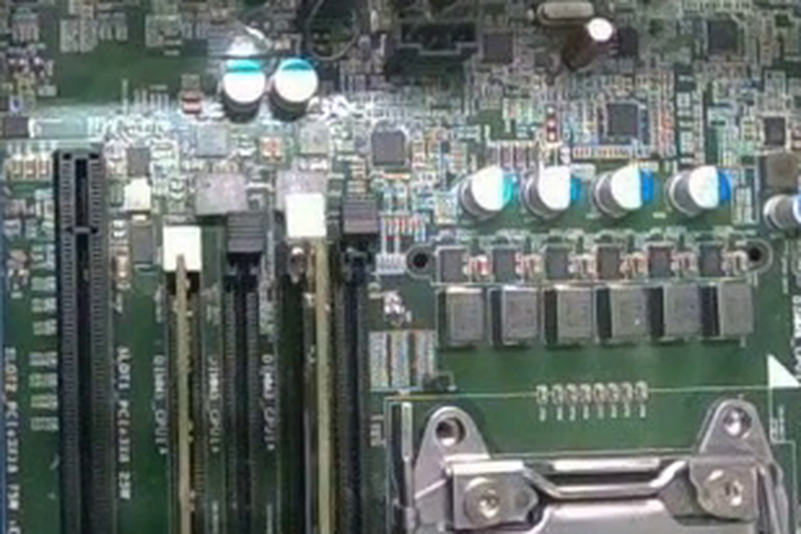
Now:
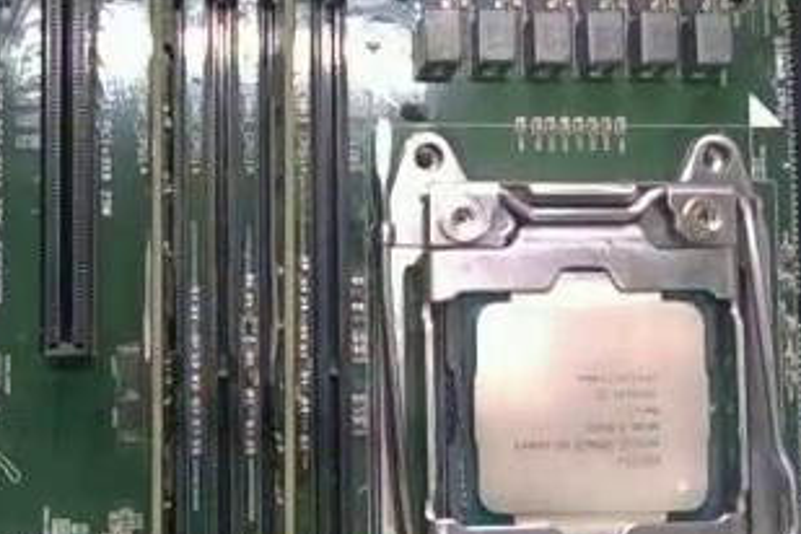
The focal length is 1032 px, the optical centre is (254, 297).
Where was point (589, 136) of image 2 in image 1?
[610, 402]
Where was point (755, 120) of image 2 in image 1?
[774, 380]
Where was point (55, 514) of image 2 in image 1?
out of view
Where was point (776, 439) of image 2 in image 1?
out of view
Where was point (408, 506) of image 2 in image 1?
out of view
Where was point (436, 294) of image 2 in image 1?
out of view
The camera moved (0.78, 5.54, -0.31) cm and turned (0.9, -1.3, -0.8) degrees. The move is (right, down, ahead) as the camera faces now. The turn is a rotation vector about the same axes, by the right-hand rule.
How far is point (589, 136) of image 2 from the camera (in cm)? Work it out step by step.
Match in image 1: (610, 402)
Lens distortion: small
Without the rotation = (610, 402) rotated by (-0.9, 1.3, 0.8) degrees = (635, 425)
Disparity in y = 425 - 136 = 289 px
Pixels from centre = 425 - 297 = 128 px
Depth = (focal length * move down - pixels from centre * move ahead) / disparity = (1032 * 5.54 - 128 * (-0.31)) / 289 = (5717.28 - (-39.68)) / 289 = 5756.96 / 289 = 19.9 cm
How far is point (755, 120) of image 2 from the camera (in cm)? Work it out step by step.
Match in image 1: (774, 380)
Lens distortion: small
Without the rotation = (774, 380) rotated by (-0.9, 1.3, 0.8) degrees = (803, 405)
Disparity in y = 405 - 120 = 285 px
Pixels from centre = 405 - 297 = 108 px
Depth = (focal length * move down - pixels from centre * move ahead) / disparity = (1032 * 5.54 - 108 * (-0.31)) / 285 = (5717.28 - (-33.48)) / 285 = 5750.76 / 285 = 20.2 cm
